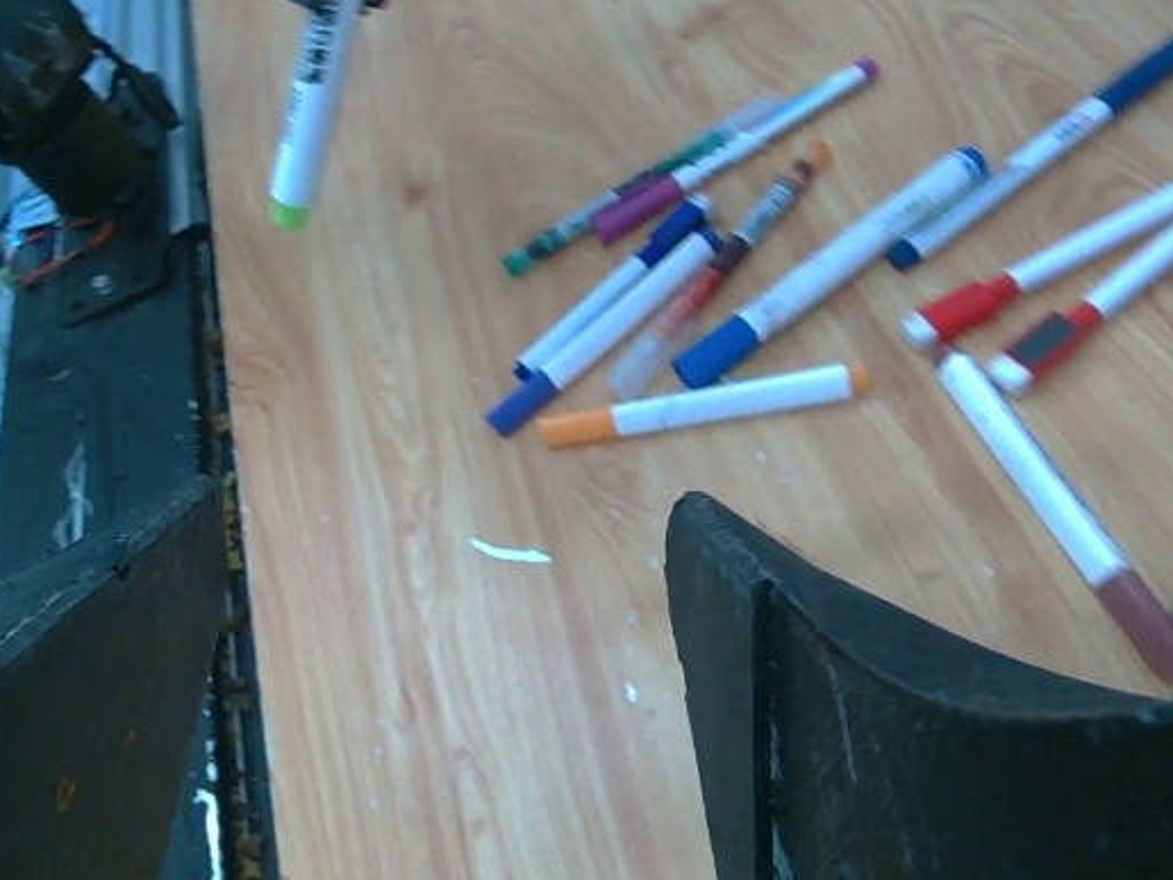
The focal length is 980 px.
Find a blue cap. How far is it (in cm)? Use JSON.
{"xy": [724, 349], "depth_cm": 36.8}
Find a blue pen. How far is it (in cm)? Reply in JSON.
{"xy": [1153, 71], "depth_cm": 36.8}
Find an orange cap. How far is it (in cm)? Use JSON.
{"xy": [576, 428], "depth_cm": 37.9}
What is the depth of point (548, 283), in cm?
43.4
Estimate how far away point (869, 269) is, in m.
0.378
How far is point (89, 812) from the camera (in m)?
0.097
